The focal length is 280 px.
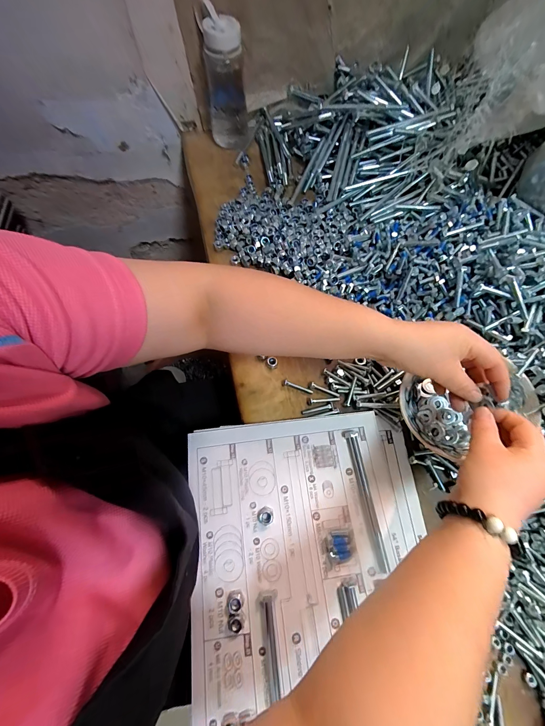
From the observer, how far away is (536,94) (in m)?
0.364

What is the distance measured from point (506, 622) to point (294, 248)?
1.747 feet

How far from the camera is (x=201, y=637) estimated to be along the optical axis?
288 millimetres

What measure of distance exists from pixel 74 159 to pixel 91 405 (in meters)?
0.673

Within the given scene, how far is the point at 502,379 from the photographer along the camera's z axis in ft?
0.847

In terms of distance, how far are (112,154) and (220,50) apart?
0.301 metres

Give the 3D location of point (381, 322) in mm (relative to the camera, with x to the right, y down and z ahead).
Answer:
(101, -37, 263)

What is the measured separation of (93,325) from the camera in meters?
0.185

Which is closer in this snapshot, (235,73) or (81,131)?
(235,73)

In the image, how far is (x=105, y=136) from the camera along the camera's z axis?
0.568m

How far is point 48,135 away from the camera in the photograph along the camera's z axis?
57.0 centimetres

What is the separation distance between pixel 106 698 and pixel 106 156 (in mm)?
810

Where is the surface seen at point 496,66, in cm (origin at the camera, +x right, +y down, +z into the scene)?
(29.7, -39.4, 37.8)

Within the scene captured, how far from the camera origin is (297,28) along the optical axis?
50.8 centimetres

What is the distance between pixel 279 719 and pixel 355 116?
74.9 centimetres

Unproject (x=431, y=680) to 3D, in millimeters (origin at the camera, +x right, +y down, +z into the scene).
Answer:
(91, 181, 162)

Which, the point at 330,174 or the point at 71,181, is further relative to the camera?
the point at 71,181

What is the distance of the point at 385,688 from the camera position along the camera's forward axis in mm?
163

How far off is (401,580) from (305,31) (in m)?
0.824

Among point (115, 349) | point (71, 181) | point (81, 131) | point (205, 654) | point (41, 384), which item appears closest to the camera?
point (41, 384)

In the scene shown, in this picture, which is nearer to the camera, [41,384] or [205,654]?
[41,384]

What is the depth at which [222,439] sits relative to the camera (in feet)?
1.166

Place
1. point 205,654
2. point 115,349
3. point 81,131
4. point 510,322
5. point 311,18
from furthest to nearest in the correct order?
point 81,131 → point 311,18 → point 510,322 → point 205,654 → point 115,349
